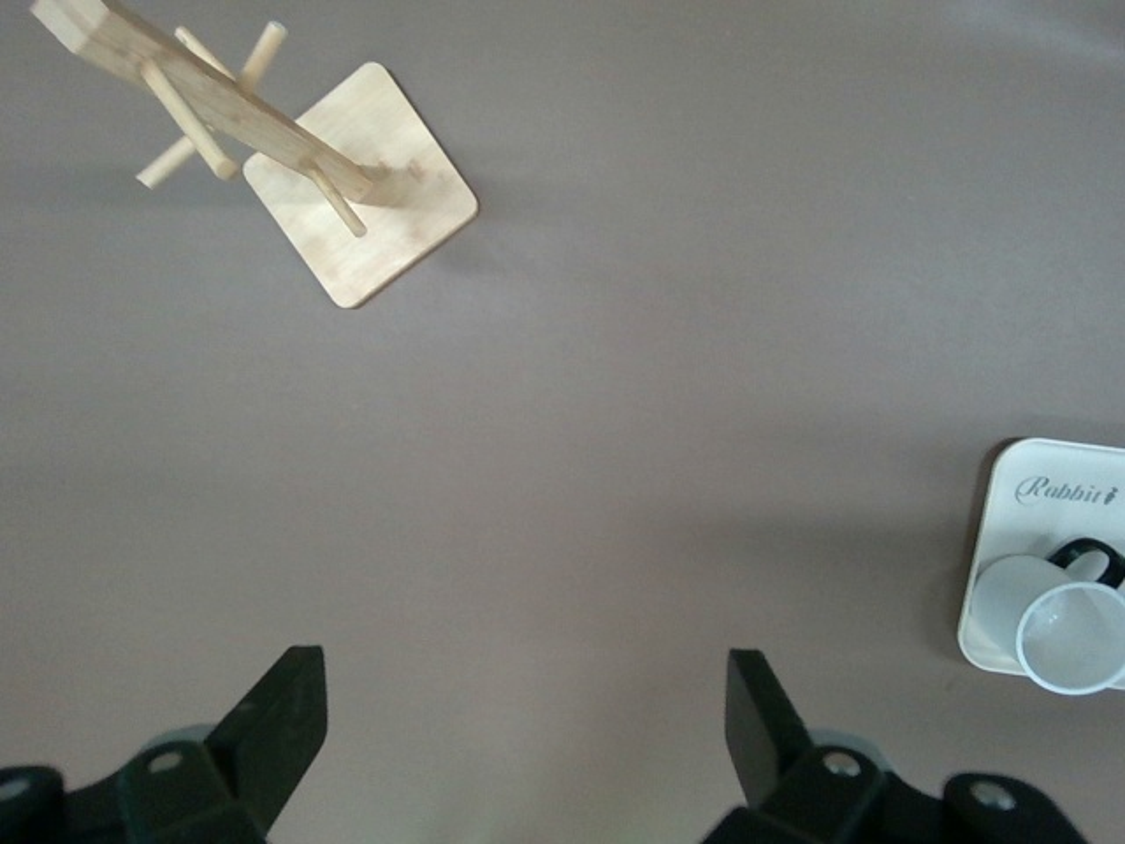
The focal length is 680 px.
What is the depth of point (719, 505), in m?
0.64
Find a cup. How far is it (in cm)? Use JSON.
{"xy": [1057, 623], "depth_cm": 61.7}
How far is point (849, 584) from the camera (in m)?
0.64
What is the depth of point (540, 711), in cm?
67.5
